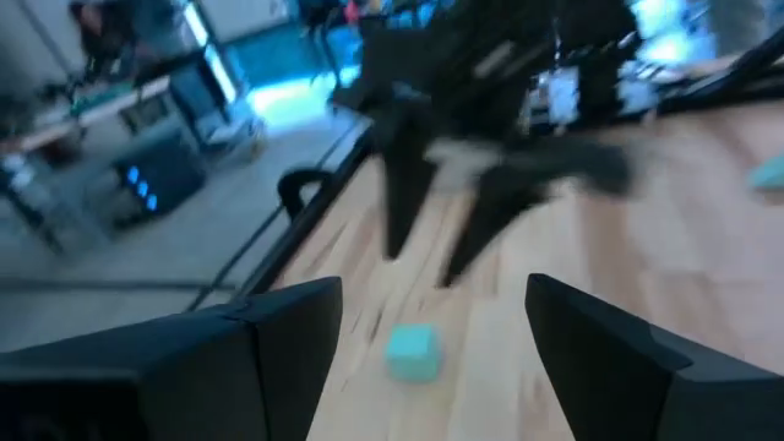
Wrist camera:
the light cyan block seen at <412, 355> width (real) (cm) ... 4.1
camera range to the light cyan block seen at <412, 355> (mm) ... 276
